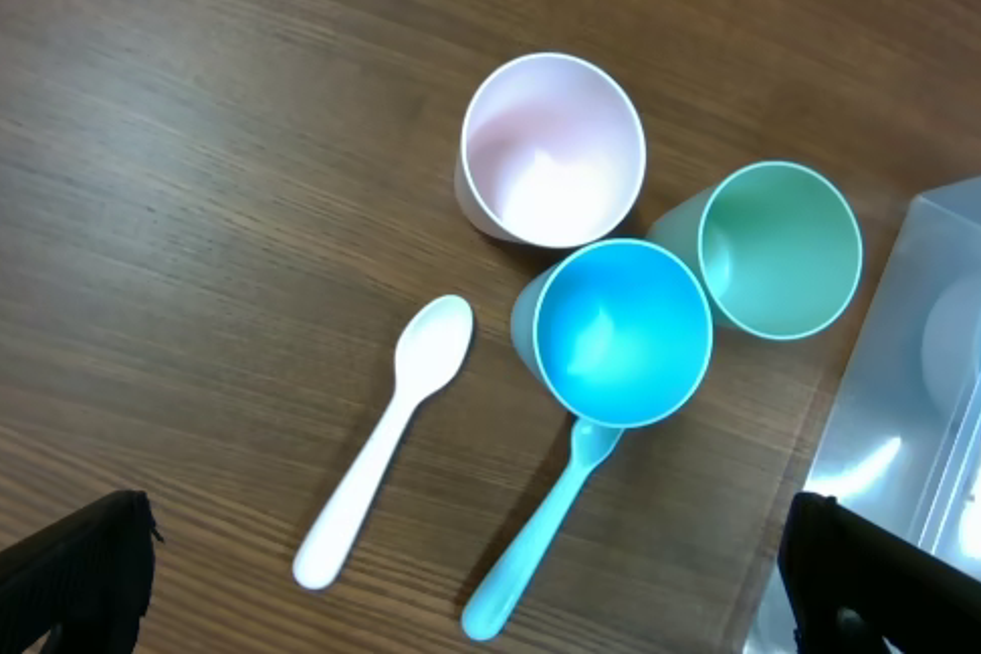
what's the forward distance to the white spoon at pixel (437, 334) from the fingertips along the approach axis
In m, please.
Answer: 0.214
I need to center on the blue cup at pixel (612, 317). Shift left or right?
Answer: right
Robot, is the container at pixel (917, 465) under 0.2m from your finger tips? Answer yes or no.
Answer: no
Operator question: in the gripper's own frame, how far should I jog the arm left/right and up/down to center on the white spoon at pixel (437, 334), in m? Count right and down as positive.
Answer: [-0.017, +0.090]
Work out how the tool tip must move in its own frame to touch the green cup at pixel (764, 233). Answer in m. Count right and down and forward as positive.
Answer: [+0.149, +0.047, +0.241]
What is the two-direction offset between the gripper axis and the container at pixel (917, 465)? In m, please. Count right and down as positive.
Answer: [+0.202, +0.127]
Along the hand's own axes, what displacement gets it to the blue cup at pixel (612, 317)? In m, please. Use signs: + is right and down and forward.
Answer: [+0.072, +0.086, +0.224]
